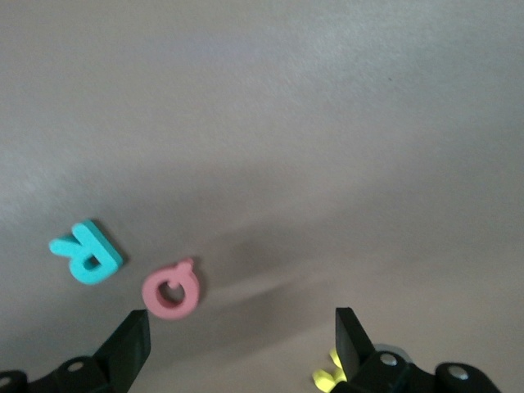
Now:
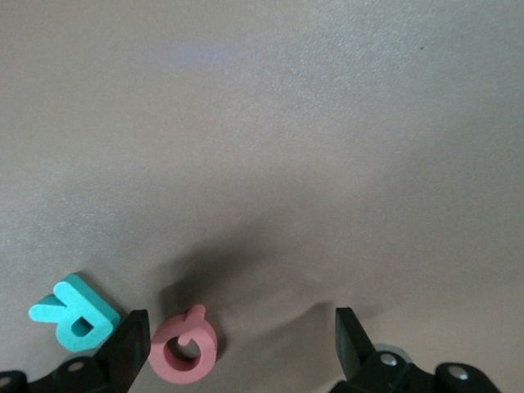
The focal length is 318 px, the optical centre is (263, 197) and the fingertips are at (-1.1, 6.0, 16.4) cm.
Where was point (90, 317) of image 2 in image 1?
[99, 256]
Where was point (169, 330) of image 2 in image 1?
[161, 275]
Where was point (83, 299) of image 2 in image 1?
[95, 240]
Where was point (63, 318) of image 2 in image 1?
[77, 254]
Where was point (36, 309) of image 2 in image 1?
[55, 244]
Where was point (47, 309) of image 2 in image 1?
[65, 244]
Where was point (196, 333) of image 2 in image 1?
[184, 280]
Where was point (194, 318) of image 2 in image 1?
[183, 269]
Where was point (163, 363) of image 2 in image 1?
[154, 300]
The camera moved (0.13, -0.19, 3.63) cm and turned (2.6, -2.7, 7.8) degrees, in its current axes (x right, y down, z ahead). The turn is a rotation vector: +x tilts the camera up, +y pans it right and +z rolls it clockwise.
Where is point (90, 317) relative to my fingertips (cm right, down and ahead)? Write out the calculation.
Same point in image 1: (99, 256)
Lens distortion: small
With the camera's turn undone = (99, 256) rotated by (-2.6, 2.7, -7.8) degrees = (126, 290)
Parallax in x = 126 - 90 = 36 px
Pixels from centre = 126 - 263 = -137 px
Depth = (focal length * move right - pixels from centre * move ahead) / parallax = (318 * 0.13 - (-137) * 3.63) / 36 = (41.34 - (-497.31)) / 36 = 538.65 / 36 = 15.0 cm
Right of the camera = (x - centre x) * depth / focal length = (90 - 263) * 15.0 / 318 = -8.2 cm
Down from the camera = (y - centre y) * depth / focal length = (317 - 197) * 15.0 / 318 = 5.7 cm
Offset = (right, down, depth) - fingertips = (-8.2, 5.7, 15.0) - (-1.1, 6.0, 16.4) = (-7.1, -0.3, -1.4) cm
If I closed now, would that point be between the fingertips? no
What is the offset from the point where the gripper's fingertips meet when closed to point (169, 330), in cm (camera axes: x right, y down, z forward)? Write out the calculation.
Same point in image 1: (161, 275)
Lens distortion: small
With the camera's turn undone = (161, 275) rotated by (-2.6, 2.7, -7.8) degrees = (188, 301)
Parallax in y = 301 - 330 = -29 px
Pixels from centre = 301 - 197 = 104 px
Depth = (focal length * move down - pixels from centre * move ahead) / parallax = (318 * (-0.19) - 104 * 3.63) / (-29) = (-60.42 - 377.52) / (-29) = -437.94 / (-29) = 15.1 cm
Right of the camera = (x - centre x) * depth / focal length = (169 - 263) * 15.1 / 318 = -4.5 cm
Down from the camera = (y - centre y) * depth / focal length = (330 - 197) * 15.1 / 318 = 6.3 cm
Offset = (right, down, depth) - fingertips = (-4.5, 6.3, 15.1) - (-1.1, 6.0, 16.4) = (-3.4, 0.3, -1.3) cm
If I closed now, would that point be between the fingertips? maybe
